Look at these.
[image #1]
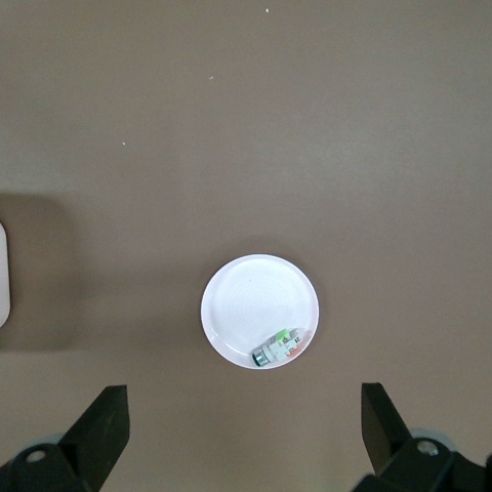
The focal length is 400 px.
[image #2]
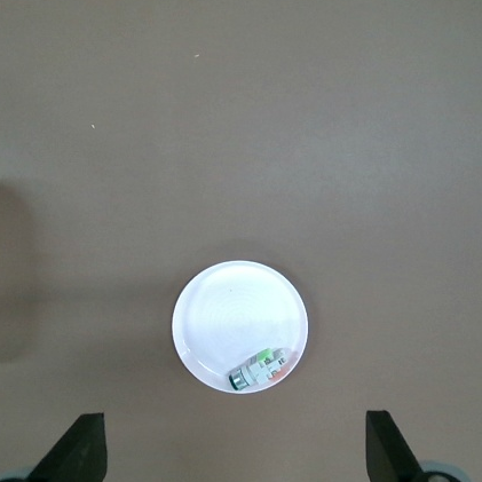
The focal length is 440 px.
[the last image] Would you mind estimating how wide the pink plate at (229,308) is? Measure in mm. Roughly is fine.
187 millimetres.
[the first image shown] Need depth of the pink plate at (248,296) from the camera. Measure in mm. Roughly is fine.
632 millimetres.
